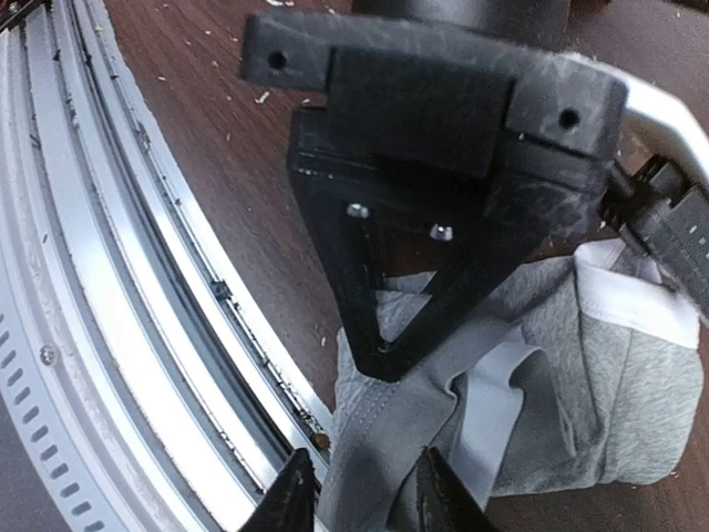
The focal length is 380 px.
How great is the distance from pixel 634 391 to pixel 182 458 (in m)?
0.184

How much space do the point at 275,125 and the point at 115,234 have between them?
9.3cm

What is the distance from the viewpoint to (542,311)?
0.440 feet

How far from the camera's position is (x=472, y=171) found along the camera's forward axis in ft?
0.179

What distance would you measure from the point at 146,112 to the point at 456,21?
172 mm

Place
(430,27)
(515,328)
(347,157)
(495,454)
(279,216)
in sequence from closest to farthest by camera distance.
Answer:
(430,27)
(347,157)
(495,454)
(515,328)
(279,216)

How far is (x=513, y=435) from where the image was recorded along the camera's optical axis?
0.114 metres

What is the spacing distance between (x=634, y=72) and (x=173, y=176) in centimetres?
28.4

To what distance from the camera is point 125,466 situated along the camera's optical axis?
13.1 cm

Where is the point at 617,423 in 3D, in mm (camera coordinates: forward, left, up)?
(109, -96, -60)

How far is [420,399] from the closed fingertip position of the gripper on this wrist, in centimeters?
3.8

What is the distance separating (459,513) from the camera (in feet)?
0.206

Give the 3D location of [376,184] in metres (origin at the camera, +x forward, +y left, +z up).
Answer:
(0.079, -0.004, 0.017)

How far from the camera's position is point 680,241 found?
0.238 feet

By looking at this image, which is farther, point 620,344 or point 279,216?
point 279,216

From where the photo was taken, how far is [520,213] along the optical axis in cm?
6.2

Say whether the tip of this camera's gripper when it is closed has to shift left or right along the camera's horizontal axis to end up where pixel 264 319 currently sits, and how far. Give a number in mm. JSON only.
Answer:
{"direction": "left", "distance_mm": 40}

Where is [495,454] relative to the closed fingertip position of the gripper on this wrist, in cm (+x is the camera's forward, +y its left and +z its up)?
(1.7, -4.4, -1.0)

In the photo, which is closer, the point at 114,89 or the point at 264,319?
the point at 264,319

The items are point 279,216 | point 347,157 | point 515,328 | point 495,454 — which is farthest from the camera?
point 279,216

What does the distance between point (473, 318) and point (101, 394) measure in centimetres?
16.6

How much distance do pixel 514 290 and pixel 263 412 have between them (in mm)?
121

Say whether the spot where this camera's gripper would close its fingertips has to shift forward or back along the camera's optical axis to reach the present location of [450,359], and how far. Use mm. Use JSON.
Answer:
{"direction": "forward", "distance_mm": 34}

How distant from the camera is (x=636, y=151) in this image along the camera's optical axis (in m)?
0.164

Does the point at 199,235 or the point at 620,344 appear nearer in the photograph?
the point at 620,344

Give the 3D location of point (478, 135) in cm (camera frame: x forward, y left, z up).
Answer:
(5.2, -1.7, 1.9)

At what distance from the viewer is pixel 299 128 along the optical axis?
0.259ft
